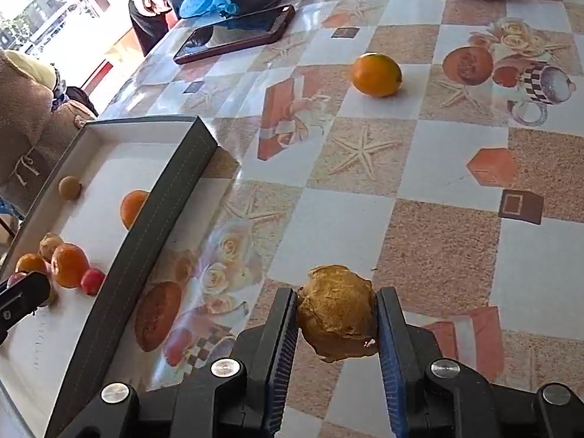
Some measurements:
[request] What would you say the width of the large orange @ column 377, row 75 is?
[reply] 3.8 centimetres
